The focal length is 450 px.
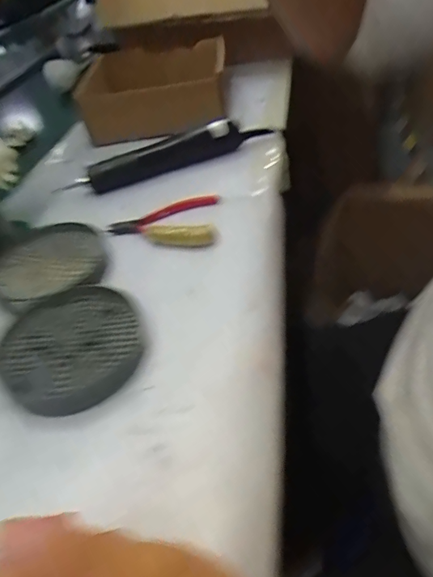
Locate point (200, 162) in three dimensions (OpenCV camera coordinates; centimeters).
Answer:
(-2.0, -15.9, 57.1)

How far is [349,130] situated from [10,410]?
79.3 centimetres

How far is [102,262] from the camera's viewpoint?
0.430 metres

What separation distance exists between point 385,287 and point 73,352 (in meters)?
1.134

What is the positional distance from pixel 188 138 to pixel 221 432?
15.49 inches

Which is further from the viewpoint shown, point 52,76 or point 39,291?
point 52,76

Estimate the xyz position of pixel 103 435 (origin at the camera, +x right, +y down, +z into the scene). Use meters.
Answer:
(-0.073, 0.096, 0.294)

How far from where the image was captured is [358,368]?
516mm

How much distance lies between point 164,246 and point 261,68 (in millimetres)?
553

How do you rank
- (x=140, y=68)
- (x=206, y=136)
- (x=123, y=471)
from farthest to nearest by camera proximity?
1. (x=140, y=68)
2. (x=206, y=136)
3. (x=123, y=471)

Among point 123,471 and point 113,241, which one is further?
point 113,241

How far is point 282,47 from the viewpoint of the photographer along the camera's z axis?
0.855 metres

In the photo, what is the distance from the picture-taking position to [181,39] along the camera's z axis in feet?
2.577

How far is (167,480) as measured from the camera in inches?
10.65

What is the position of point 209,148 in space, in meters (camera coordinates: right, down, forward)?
(-0.009, -0.176, 0.566)

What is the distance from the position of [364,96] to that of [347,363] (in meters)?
0.577

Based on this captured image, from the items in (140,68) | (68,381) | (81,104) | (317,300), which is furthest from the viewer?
(317,300)

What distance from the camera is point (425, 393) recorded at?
325 mm

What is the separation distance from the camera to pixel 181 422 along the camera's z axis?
0.295m

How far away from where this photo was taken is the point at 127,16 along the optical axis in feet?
2.582

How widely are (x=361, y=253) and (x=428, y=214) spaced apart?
28.1 cm

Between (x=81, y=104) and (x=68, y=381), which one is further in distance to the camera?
(x=81, y=104)

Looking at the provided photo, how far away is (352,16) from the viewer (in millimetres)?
385
